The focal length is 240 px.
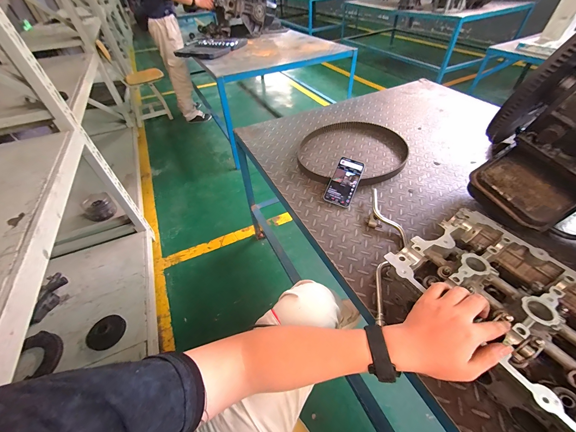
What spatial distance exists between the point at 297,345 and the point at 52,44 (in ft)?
7.454

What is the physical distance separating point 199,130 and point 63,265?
4.978 feet

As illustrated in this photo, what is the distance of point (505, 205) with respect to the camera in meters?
0.572

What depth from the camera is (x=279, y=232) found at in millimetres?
1444

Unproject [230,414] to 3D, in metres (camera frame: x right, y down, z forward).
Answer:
(-0.090, 0.309, 0.377)

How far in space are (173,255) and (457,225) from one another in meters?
1.315

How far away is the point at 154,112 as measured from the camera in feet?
7.732

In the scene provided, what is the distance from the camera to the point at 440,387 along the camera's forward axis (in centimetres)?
39.4

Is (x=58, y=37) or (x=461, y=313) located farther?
(x=58, y=37)

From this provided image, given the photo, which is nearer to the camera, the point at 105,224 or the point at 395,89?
the point at 395,89

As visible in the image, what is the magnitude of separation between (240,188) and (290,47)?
105.3cm

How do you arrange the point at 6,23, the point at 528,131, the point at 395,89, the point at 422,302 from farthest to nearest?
the point at 395,89 → the point at 6,23 → the point at 528,131 → the point at 422,302

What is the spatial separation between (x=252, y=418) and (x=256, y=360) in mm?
123

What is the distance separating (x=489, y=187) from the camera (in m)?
0.589

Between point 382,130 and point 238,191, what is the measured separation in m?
1.044

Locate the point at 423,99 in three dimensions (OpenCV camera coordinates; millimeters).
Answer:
(587, -506, 1051)

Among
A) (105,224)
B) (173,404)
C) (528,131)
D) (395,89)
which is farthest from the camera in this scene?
(105,224)

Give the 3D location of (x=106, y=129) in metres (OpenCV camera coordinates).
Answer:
(-1.491, -0.712, 1.987)

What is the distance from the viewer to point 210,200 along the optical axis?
5.432ft

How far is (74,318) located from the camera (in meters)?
0.990

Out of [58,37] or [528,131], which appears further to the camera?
[58,37]

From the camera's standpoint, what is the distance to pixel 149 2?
1.930m

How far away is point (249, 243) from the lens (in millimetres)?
1394
